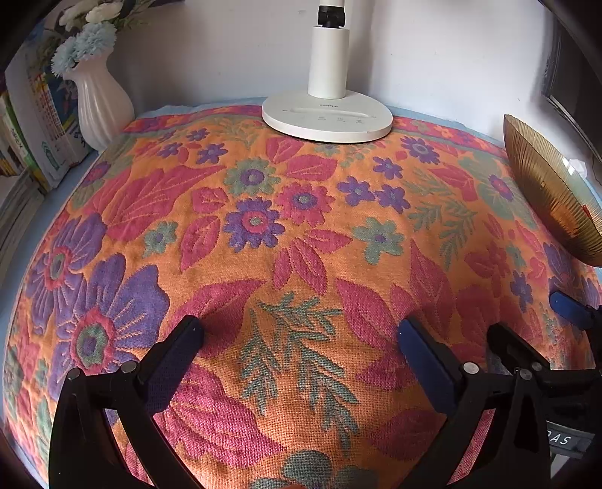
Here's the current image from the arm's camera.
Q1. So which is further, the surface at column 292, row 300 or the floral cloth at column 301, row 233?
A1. The floral cloth at column 301, row 233

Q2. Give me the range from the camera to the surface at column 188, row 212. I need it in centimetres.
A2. 15.1 centimetres

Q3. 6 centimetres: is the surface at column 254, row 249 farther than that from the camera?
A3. Yes

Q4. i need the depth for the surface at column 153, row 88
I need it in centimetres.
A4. 28.2 centimetres

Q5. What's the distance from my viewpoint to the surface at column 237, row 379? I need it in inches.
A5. 3.7 inches

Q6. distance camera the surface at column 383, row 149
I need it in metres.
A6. 0.203 metres

